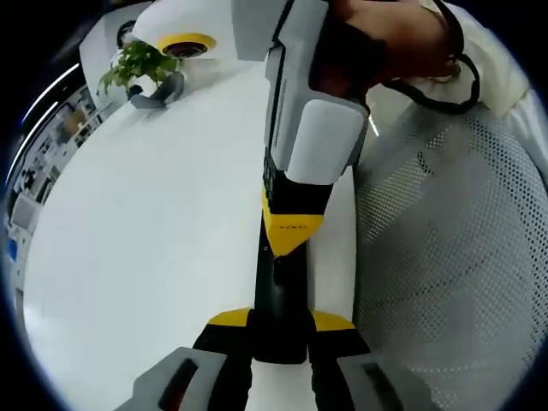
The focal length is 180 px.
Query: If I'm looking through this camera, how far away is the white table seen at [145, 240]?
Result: 15.3 cm
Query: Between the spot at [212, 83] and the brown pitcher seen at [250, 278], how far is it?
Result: Brown pitcher not visible
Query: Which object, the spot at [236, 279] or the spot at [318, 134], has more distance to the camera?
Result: The spot at [236, 279]
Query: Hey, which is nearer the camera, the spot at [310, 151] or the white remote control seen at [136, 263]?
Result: No white remote control in view
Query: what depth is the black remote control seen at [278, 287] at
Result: 12.3 cm
